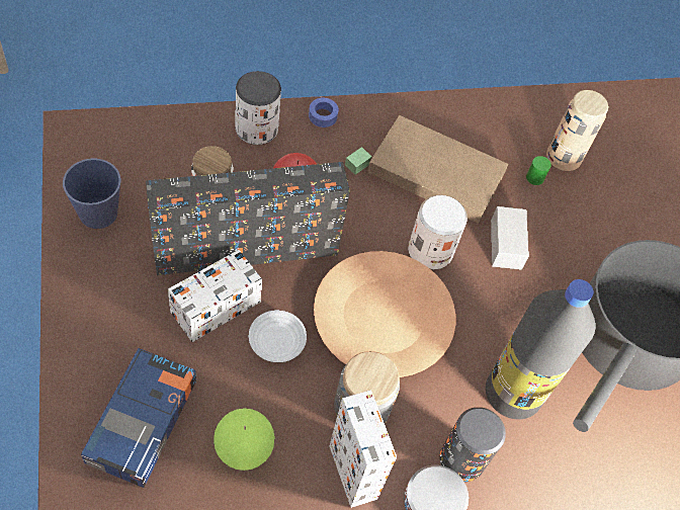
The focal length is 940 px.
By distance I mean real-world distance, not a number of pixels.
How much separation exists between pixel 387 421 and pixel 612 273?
44.4 centimetres

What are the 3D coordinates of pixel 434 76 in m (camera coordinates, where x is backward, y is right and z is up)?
(-2.814, 0.282, 0.532)

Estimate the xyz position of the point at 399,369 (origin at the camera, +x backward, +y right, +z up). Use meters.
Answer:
(-1.396, 0.088, -0.170)

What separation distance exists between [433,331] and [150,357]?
1.402ft

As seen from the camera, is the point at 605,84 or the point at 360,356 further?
the point at 605,84

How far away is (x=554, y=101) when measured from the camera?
1.73 meters

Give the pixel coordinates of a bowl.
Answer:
(277, 336)

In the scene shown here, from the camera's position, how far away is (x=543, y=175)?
5.244 ft

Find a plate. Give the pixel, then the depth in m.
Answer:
(386,311), 1.458 m

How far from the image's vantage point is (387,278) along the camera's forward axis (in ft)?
4.88

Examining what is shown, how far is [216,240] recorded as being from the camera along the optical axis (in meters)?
1.40

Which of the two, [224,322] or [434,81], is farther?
[434,81]

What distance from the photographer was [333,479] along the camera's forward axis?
1314 millimetres

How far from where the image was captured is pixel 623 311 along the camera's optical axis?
1.50m

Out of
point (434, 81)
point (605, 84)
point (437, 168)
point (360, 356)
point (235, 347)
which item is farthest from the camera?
point (434, 81)

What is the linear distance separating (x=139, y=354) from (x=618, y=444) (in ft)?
2.33

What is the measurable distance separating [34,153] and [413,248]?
4.660ft

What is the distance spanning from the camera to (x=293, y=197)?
4.402 ft

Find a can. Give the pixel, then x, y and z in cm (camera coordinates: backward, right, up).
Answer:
(473, 442), at (-123.4, 17.4, -24.5)

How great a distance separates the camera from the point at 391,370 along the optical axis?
1.29 meters
